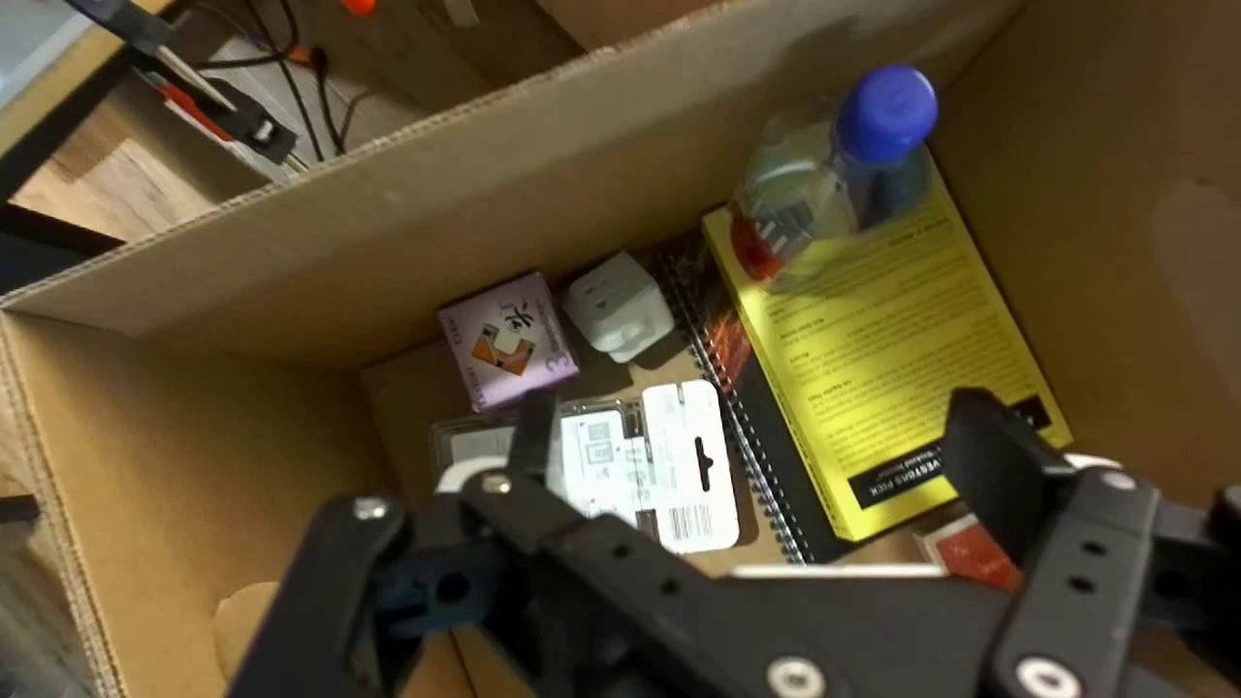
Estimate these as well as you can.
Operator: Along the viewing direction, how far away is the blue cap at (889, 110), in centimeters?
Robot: 23.9
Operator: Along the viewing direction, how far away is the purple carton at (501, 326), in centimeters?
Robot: 39.3
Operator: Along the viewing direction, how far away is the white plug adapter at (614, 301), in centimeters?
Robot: 40.3
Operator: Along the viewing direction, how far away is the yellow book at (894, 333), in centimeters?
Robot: 41.3
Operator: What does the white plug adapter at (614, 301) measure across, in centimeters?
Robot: 5.0
